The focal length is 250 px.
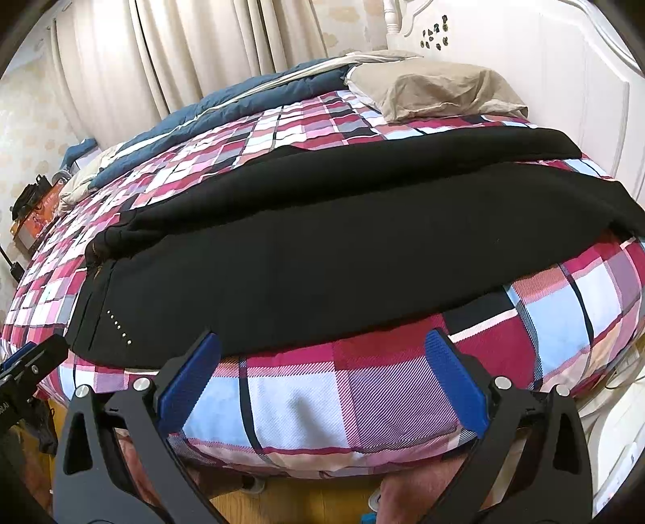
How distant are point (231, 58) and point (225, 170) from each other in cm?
140.3

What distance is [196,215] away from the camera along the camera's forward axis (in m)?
0.26

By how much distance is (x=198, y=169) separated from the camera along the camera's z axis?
1.526ft

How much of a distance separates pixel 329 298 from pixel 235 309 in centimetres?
7.4

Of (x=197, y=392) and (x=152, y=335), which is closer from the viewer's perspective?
(x=197, y=392)

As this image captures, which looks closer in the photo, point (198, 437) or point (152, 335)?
point (198, 437)

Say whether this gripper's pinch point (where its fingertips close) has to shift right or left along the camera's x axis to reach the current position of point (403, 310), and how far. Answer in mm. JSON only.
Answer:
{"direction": "right", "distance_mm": 52}

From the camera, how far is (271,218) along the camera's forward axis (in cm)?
24.8

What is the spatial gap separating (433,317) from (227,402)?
0.500ft

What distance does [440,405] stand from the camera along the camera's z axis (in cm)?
11.6

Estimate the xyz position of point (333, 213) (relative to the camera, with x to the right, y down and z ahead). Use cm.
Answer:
(1.0, -4.4, 23.4)

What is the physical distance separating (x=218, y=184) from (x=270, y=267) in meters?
0.14

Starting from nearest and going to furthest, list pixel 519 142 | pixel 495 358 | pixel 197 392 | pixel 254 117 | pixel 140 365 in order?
1. pixel 197 392
2. pixel 495 358
3. pixel 140 365
4. pixel 519 142
5. pixel 254 117

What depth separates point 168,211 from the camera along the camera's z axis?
26.5 centimetres

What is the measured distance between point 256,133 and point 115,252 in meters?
0.45

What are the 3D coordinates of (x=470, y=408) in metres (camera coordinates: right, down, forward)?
(0.051, 0.051, 0.063)

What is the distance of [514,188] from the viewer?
0.663 ft

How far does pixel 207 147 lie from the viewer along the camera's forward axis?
23.20 inches

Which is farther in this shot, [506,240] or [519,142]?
[519,142]

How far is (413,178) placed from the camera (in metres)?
0.25

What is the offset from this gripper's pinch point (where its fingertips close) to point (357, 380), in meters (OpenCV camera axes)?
(0.020, 0.037, 0.008)

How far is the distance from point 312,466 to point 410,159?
0.30m

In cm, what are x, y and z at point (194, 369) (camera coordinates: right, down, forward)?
(-5.0, 4.3, 8.0)

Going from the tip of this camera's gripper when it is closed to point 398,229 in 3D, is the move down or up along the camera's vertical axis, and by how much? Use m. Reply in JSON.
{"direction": "up", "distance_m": 0.062}

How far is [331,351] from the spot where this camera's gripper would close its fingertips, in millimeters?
32

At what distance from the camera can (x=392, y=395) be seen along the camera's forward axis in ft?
0.41

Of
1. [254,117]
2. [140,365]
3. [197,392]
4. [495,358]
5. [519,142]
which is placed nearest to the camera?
[197,392]
